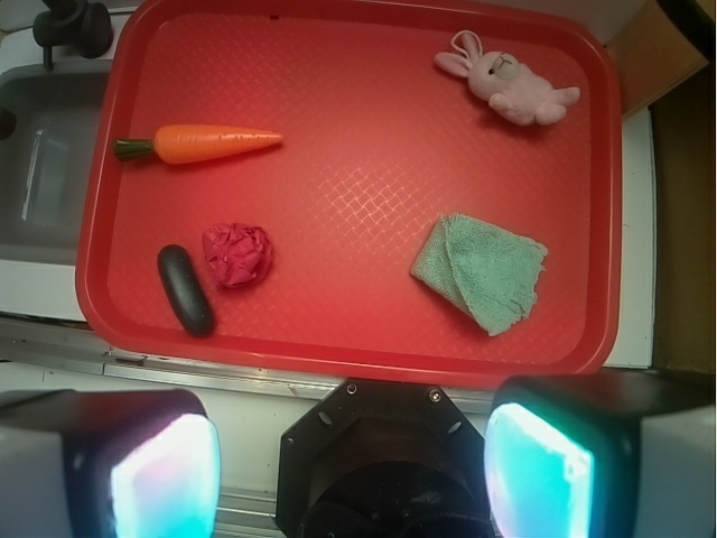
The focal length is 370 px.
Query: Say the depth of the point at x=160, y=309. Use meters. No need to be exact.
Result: The depth is 0.29 m.
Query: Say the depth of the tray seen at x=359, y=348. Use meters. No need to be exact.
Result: The depth is 0.28 m.
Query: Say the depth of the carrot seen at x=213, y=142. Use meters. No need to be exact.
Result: The depth is 0.27 m.
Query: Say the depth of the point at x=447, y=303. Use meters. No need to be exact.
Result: The depth is 0.28 m.
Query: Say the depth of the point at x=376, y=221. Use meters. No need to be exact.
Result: The depth is 0.29 m.
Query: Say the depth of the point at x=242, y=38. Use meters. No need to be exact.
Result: The depth is 0.30 m.
